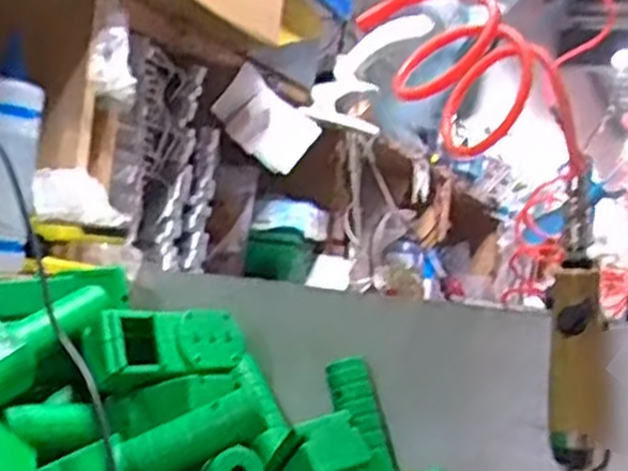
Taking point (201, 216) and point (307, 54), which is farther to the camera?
point (307, 54)

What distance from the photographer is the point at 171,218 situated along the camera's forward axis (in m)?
1.02

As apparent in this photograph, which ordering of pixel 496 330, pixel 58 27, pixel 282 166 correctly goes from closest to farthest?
pixel 496 330, pixel 58 27, pixel 282 166

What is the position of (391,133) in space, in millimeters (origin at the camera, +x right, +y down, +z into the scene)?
(161, -214, 1777)

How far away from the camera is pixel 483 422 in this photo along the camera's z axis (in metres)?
0.69

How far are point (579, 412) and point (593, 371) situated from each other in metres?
0.05

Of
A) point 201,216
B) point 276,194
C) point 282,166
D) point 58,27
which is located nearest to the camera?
point 58,27

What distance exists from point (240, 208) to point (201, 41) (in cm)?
34.6

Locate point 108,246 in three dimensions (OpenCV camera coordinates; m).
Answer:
(-0.193, 0.011, 0.805)

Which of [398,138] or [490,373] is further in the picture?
[398,138]

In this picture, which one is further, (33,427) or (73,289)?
(73,289)

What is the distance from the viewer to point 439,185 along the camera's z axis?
185.7 centimetres

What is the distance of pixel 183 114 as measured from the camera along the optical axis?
1.04 m

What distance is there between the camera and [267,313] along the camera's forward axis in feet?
2.63

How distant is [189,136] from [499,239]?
1.71m

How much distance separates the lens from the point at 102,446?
535mm

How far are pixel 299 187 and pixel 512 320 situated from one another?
811mm

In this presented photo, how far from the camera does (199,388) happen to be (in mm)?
628

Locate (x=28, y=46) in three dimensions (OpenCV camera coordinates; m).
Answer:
(-0.277, -0.183, 0.830)

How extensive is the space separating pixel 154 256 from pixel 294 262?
38.5 cm

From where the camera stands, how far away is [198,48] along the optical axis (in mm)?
1029

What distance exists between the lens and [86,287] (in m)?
0.71

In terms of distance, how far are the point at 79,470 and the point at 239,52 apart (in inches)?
26.25
